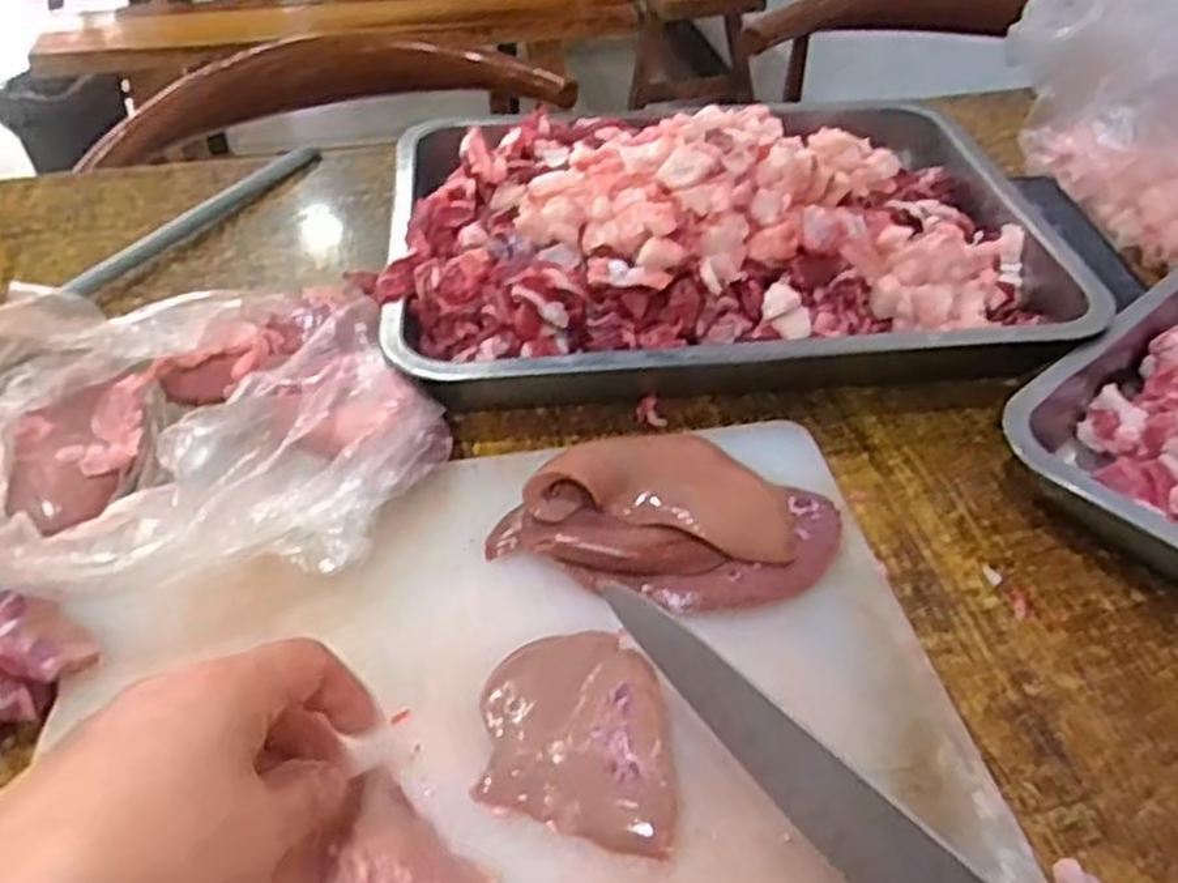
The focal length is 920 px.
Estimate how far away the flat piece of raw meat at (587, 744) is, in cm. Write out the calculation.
Endpoints: (603, 631), (603, 848)
Real size: about 8.1 cm
Apparent size = 848 - 631 = 217 px
Depth = focal length * real size / apparent size = 920 * 8.1 / 217 = 34.3 cm
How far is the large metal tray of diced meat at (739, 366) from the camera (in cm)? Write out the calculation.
Endpoints: (378, 343), (1113, 297)
Real size: about 45.0 cm
Apparent size = sqrt((1113 - 378)^2 + (343 - 297)^2) = 736 px
Depth = focal length * real size / apparent size = 920 * 45.0 / 736 = 56.2 cm
